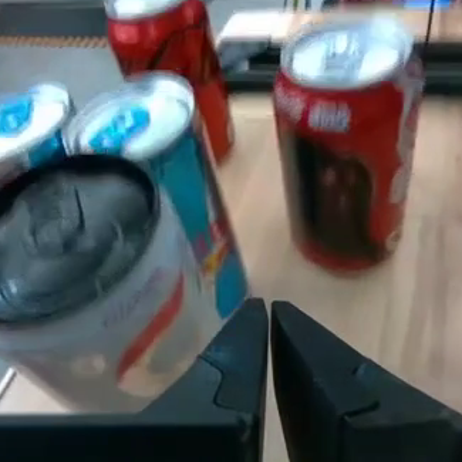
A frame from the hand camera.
To grasp the red can located at (350, 78), the gripper must open about 6 cm.
Physically, the red can located at (350, 78) is about 12 cm in length.
From where the picture was taken, the blue can located at (138, 122) is about 17 cm away.
